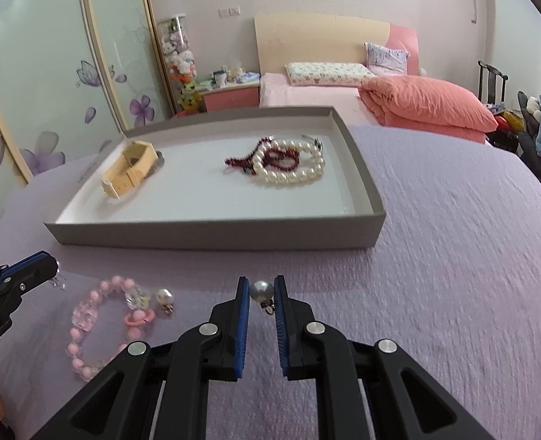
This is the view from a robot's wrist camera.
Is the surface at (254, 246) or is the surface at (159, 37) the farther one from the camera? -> the surface at (159, 37)
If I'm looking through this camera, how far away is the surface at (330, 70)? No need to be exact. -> roughly 1.42 m
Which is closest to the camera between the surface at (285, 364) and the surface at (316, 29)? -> the surface at (285, 364)
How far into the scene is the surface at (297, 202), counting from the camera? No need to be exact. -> roughly 0.20 m
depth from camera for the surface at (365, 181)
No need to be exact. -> roughly 0.17 m
